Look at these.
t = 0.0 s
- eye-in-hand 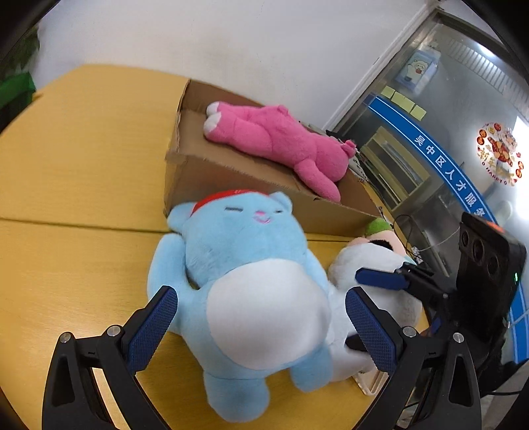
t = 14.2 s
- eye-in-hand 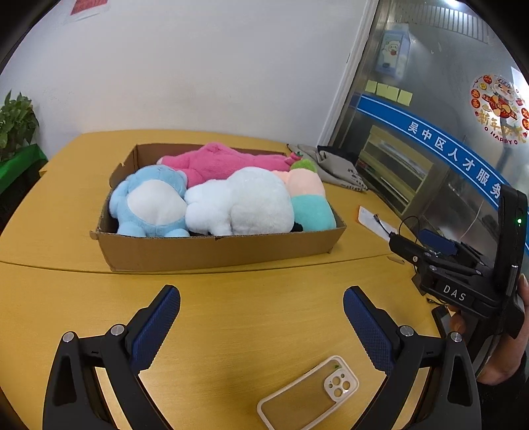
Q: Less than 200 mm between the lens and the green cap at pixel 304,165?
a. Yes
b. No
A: b
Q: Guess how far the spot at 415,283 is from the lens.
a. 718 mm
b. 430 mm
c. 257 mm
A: b
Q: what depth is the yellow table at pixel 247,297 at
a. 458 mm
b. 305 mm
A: b
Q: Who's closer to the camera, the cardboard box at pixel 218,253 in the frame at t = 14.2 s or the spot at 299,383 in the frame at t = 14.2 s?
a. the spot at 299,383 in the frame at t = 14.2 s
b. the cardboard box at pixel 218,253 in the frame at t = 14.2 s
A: a
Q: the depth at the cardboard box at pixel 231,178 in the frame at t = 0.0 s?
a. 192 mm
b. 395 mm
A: a
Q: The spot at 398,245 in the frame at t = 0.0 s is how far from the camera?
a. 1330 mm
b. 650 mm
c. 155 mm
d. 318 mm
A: d
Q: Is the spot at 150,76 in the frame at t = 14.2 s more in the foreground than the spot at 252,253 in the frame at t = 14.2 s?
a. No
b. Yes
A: a
